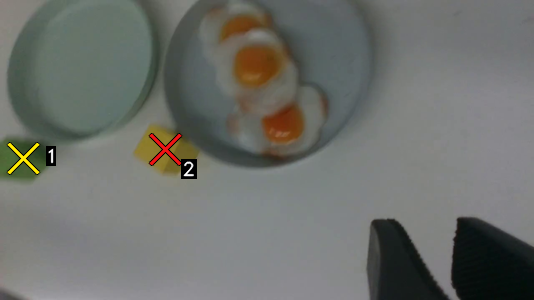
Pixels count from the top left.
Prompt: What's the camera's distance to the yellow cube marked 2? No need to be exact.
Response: 33 centimeters

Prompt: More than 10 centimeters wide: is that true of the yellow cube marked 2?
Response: no

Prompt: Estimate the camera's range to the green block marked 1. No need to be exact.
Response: 38 centimeters

